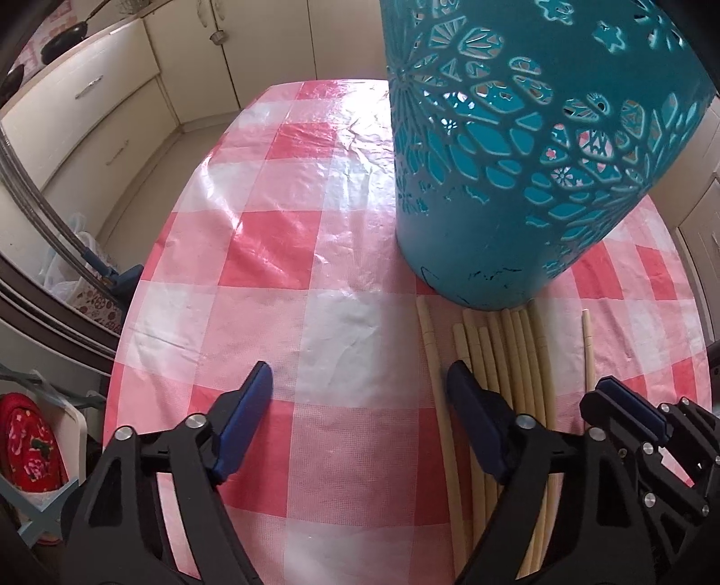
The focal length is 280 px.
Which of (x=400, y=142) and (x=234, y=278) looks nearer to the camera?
(x=400, y=142)

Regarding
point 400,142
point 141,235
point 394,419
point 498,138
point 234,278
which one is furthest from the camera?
point 141,235

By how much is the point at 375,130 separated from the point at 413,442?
0.748 feet

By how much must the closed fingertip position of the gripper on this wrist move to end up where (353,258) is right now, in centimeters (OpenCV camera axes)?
(-0.2, -5.4, 2.0)

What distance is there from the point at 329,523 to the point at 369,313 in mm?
102

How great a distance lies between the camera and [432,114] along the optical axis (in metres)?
0.064

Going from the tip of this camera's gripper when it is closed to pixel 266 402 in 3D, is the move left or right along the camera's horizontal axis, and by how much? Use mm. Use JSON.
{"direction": "left", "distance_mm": 38}

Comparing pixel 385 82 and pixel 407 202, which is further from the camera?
pixel 385 82

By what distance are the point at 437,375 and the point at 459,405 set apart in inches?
0.89

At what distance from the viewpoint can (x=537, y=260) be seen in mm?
85

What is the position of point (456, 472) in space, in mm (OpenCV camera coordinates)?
(43, 79, 98)

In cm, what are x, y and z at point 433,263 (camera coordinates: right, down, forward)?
(3.4, -1.3, 12.3)

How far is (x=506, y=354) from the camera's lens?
123mm

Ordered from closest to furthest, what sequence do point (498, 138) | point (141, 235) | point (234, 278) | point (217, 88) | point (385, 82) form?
1. point (498, 138)
2. point (234, 278)
3. point (385, 82)
4. point (141, 235)
5. point (217, 88)

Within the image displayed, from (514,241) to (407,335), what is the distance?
68 mm

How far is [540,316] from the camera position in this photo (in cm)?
13.0

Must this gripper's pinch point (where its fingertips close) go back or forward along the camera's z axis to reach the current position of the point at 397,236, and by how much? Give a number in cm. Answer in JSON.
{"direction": "forward", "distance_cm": 2.4}

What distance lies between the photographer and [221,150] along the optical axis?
204mm

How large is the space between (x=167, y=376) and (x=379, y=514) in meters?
0.125

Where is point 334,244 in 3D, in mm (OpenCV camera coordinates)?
(-13, -27, 155)

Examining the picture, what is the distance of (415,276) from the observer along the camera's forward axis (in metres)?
0.145

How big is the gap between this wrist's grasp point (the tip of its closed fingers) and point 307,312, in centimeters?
3.6

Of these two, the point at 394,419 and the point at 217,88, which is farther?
the point at 217,88

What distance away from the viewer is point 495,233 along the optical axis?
82 millimetres

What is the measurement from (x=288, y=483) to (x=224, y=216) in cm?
16.2

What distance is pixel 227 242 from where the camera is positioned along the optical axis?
0.514ft

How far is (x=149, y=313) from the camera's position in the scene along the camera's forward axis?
0.441ft
